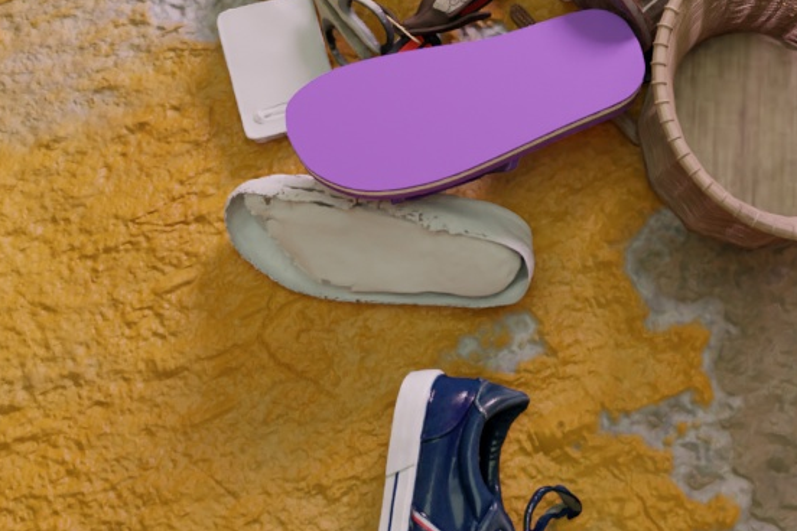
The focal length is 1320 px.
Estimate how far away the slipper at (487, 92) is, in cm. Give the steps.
Edge pixels: (290, 146), (645, 65)
Physical span across the line of sight: about 27.8 cm
Apparent span = sqrt((645 - 290)^2 + (146 - 65)^2) = 364 px
Distance = focal length * physical span / apparent span = 1320 * 27.8 / 364 = 100.8 cm
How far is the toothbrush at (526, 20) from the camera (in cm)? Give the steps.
Edge pixels: (507, 9), (638, 140)
Physical span across the line of sight: about 15.6 cm
Apparent span = sqrt((638 - 507)^2 + (140 - 9)^2) = 185 px
Distance = focal length * physical span / apparent span = 1320 * 15.6 / 185 = 111.3 cm
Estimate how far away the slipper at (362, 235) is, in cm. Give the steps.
Edge pixels: (225, 223), (533, 268)
Physical span across the line of sight: about 24.3 cm
Apparent span = sqrt((533 - 225)^2 + (268 - 223)^2) = 311 px
Distance = focal length * physical span / apparent span = 1320 * 24.3 / 311 = 103.1 cm
